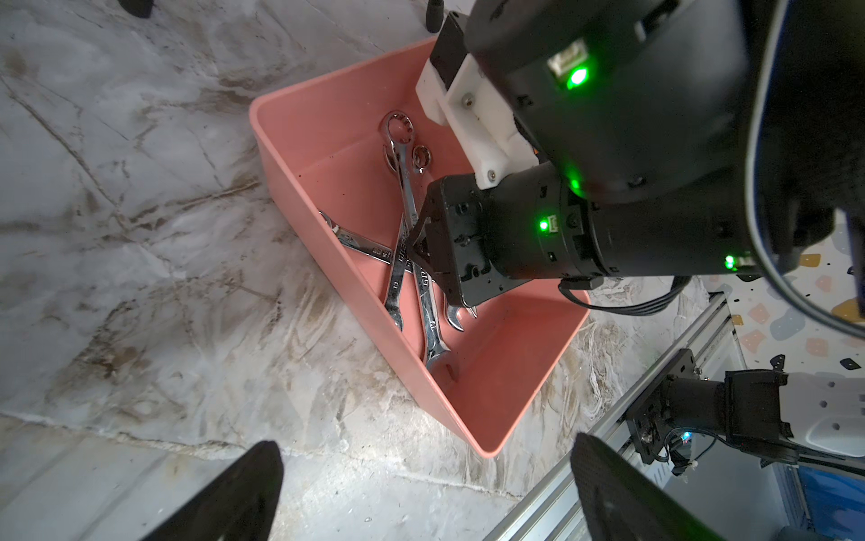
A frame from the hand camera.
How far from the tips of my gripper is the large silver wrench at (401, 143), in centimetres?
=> Roughly 23.1 centimetres.
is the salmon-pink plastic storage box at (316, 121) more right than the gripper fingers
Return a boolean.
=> False
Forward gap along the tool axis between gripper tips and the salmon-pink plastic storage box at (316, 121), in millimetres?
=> Roughly 152 millimetres.
